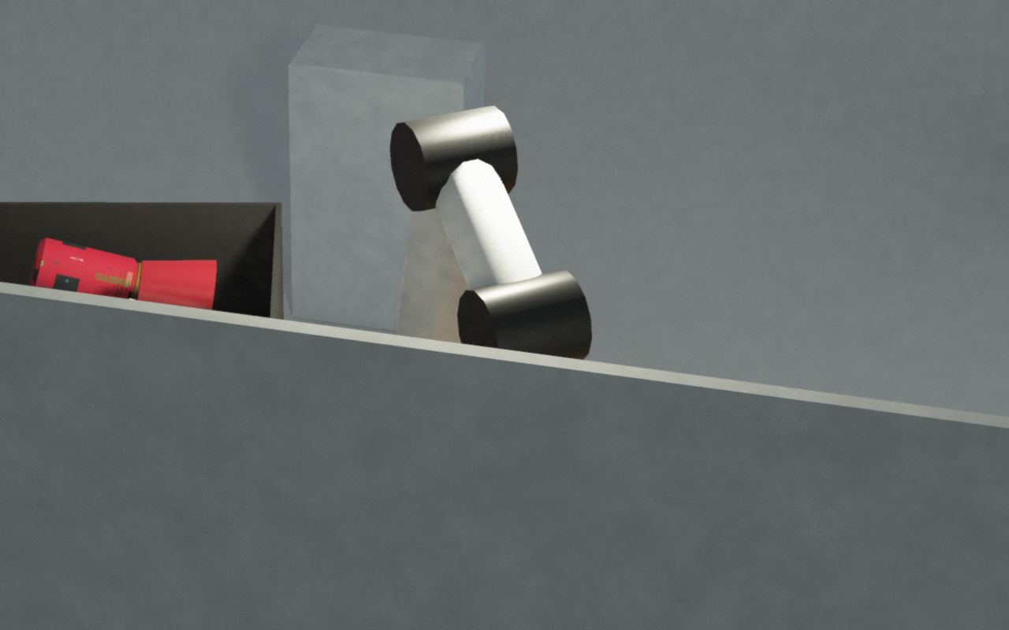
Is it the jar at (84, 270) or the spot at (638, 337) that's farther from the camera?
Options: the spot at (638, 337) | the jar at (84, 270)
Answer:
the spot at (638, 337)
Which is more close to camera, the spot at (582, 626) or the cup at (178, 283)?
Options: the spot at (582, 626) | the cup at (178, 283)
Answer:
the spot at (582, 626)
From this vantage point, how far off is the spot at (34, 229)?
Options: 0.68 m | 0.31 m | 1.46 m | 3.18 m
Answer:
3.18 m
What's the camera-distance offset of the spot at (93, 229) beyond the spot at (666, 518)?
Options: 1.61 m | 0.87 m | 2.97 m | 0.47 m
Answer:
0.87 m
If you measured straight from the jar at (84, 270) to the cup at (178, 283) with a ruler, what would you get?
Options: 0.15 m | 0.07 m | 0.03 m
Answer:
0.15 m
